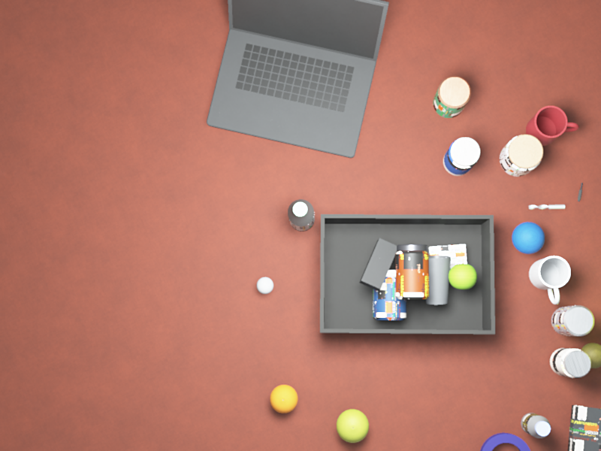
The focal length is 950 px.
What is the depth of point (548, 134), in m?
2.23
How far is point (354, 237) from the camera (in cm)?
221.6
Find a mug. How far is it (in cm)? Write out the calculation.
Pixel: (549, 125)
Edge pixels: (539, 140), (564, 113)
Size in pixels = sqrt((564 - 539)^2 + (140 - 113)^2) = 37 px
Physical size: about 8.5 cm
Depth = focal length * physical size / size in pixels = 950 * 8.5 / 37 = 218.2 cm
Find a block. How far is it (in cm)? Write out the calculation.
Pixel: (379, 264)
Edge pixels: (369, 286), (388, 242)
Size in pixels = sqrt((388 - 369)^2 + (286 - 242)^2) = 48 px
Physical size: about 10.8 cm
Depth = focal length * physical size / size in pixels = 950 * 10.8 / 48 = 213.8 cm
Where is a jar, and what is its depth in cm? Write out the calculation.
Pixel: (570, 362)
Edge pixels: (569, 376), (571, 348)
Size in pixels = sqrt((571 - 569)^2 + (376 - 348)^2) = 28 px
Physical size: about 5.9 cm
Depth = focal length * physical size / size in pixels = 950 * 5.9 / 28 = 200.2 cm
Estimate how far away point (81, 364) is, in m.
2.20
